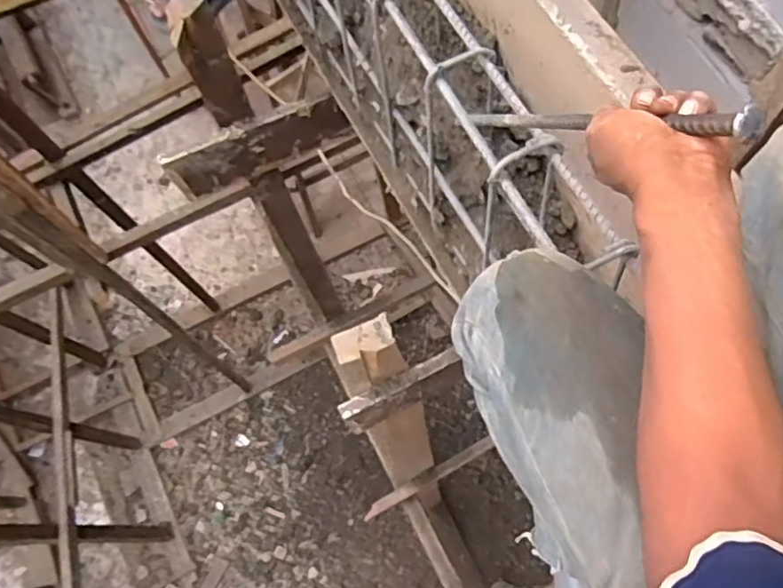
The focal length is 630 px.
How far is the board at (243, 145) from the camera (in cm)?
117.2
